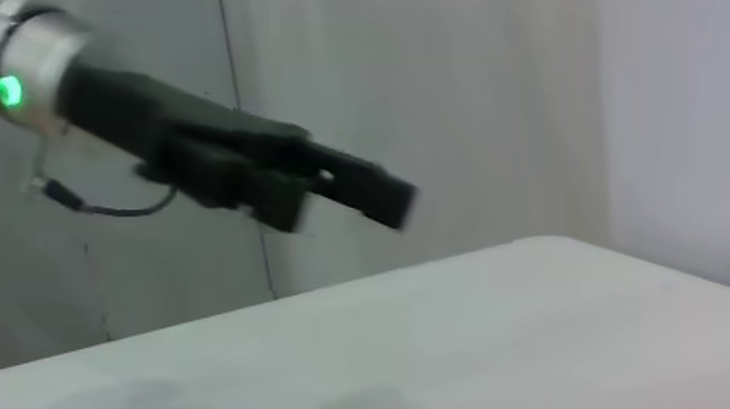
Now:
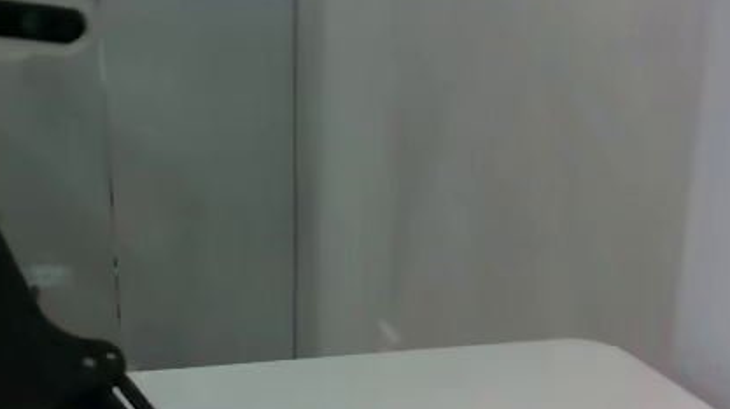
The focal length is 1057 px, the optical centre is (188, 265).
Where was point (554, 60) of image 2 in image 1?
[466, 18]
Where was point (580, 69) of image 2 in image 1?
[490, 20]
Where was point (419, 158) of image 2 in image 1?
[364, 136]
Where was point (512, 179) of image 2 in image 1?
[450, 133]
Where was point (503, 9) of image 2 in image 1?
out of view
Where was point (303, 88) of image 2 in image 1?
[245, 98]
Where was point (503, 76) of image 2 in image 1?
[425, 43]
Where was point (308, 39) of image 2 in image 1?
[242, 52]
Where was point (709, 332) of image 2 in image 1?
[639, 206]
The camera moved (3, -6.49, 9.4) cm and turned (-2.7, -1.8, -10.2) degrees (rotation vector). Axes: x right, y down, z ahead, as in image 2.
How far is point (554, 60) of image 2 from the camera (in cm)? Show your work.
Match in image 1: (466, 18)
Lens distortion: small
With the camera's turn undone = (466, 18) rotated by (2.7, 1.8, 10.2) degrees = (550, 20)
Disparity in y = 20 - 60 = -40 px
Pixels from centre = 20 - 265 = -245 px
Depth = (focal length * move down - pixels from centre * move ahead) / disparity = (1057 * (-6.49) - (-245) * 9.4) / (-40) = (-6859.93 - (-2303)) / (-40) = -4556.93 / (-40) = 113.9 cm
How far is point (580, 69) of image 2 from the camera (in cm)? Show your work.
Match in image 1: (490, 20)
Lens distortion: small
With the camera's turn undone = (490, 20) rotated by (2.7, 1.8, 10.2) degrees = (574, 26)
Disparity in y = 26 - 69 = -43 px
Pixels from centre = 26 - 265 = -239 px
Depth = (focal length * move down - pixels from centre * move ahead) / disparity = (1057 * (-6.49) - (-239) * 9.4) / (-43) = (-6859.93 - (-2246.6)) / (-43) = -4613.33 / (-43) = 107.3 cm
